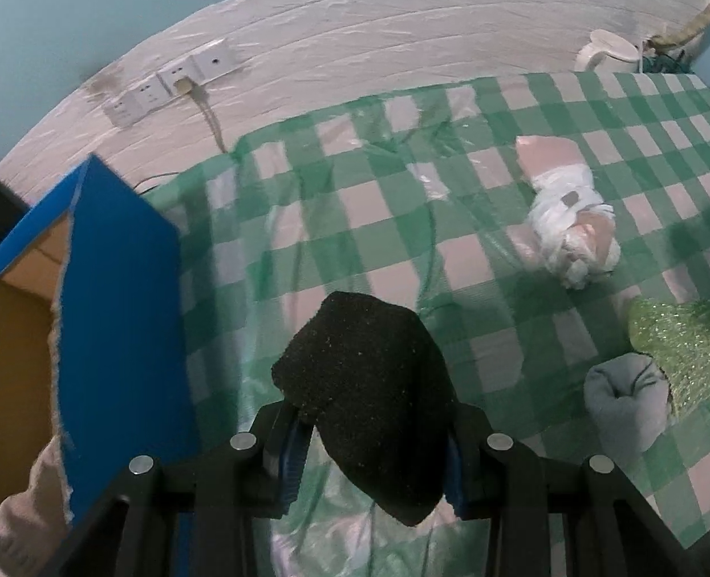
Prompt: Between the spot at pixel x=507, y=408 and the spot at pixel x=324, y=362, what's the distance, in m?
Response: 0.138

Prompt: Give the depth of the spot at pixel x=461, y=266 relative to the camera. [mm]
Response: 217

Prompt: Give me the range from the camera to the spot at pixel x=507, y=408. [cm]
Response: 17.7

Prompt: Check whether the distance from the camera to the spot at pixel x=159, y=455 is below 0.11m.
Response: No.

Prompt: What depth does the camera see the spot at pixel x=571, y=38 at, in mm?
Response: 562

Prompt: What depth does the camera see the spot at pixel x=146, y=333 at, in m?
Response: 0.191

